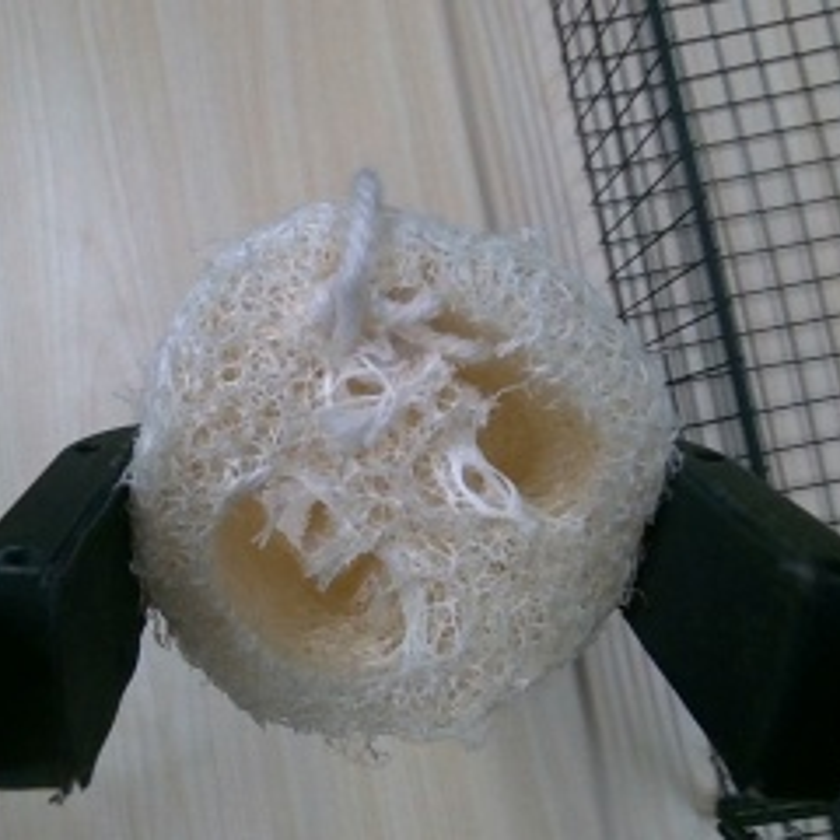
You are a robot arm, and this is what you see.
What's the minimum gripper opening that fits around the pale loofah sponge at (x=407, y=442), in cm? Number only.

5.0

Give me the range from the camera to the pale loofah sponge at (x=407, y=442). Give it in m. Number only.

0.070

